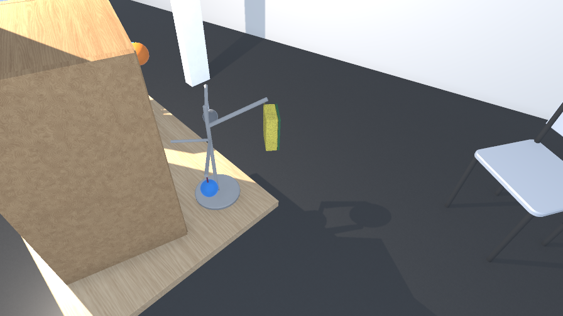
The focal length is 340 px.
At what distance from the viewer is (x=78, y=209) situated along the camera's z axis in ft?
2.338

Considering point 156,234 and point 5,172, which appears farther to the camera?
point 156,234

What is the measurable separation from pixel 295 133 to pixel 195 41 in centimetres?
112.1

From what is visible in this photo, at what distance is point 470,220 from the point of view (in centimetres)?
203.7

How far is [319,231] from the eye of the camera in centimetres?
194.3

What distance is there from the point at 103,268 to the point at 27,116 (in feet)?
1.578

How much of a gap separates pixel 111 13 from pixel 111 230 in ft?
1.580

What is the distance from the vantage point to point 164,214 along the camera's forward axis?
2.806 ft

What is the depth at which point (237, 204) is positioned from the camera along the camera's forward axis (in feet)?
3.406

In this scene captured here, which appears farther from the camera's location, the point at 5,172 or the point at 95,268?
the point at 95,268

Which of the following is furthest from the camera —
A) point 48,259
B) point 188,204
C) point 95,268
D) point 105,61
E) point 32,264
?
point 32,264

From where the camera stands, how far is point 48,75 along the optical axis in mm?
524

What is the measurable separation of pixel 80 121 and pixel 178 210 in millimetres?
354

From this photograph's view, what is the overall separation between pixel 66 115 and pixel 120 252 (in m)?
0.429

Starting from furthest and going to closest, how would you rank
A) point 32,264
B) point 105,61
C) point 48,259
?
point 32,264 → point 48,259 → point 105,61

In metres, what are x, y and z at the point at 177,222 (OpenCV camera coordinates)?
(-0.277, 0.172, 0.900)

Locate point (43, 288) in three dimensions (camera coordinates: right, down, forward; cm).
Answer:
(-116.8, 64.2, 165.4)

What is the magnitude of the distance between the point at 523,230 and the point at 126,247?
2.163 meters

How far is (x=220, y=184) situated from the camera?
1.073m

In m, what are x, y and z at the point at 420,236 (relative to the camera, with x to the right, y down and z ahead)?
(0.801, 0.454, 1.943)

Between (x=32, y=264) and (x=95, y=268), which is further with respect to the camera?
(x=32, y=264)

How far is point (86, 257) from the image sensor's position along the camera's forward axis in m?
0.813

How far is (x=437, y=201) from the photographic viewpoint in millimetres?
2132
